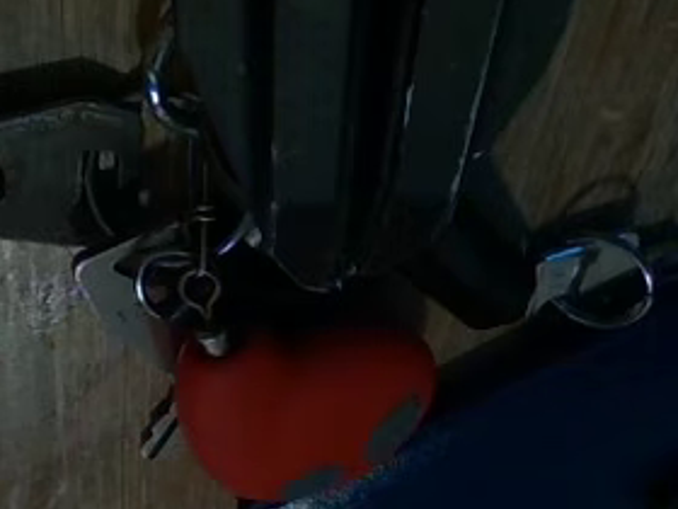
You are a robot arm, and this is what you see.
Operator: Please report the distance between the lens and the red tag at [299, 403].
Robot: 14.3 centimetres
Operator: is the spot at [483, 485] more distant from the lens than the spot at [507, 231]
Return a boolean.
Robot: True
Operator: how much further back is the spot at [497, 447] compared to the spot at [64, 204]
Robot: 4.9 centimetres
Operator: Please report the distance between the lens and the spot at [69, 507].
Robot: 16.8 centimetres
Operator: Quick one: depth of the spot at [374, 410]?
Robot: 15.0 centimetres
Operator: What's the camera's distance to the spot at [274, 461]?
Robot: 14.7 centimetres
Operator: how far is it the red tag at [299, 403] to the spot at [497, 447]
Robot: 5.3 centimetres
